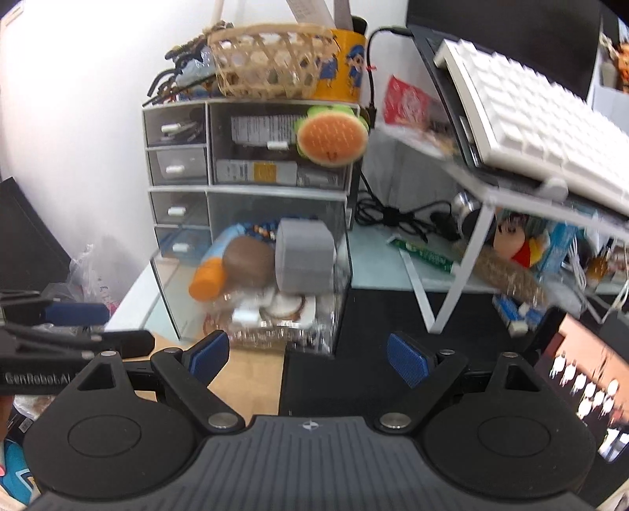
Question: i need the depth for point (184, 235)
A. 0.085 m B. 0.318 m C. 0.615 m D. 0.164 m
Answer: B. 0.318 m

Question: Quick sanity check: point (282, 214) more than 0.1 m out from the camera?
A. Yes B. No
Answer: A. Yes

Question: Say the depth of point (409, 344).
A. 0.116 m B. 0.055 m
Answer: A. 0.116 m

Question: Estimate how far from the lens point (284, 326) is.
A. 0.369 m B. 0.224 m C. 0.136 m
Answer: B. 0.224 m

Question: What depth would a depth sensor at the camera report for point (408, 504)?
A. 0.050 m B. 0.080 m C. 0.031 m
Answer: C. 0.031 m

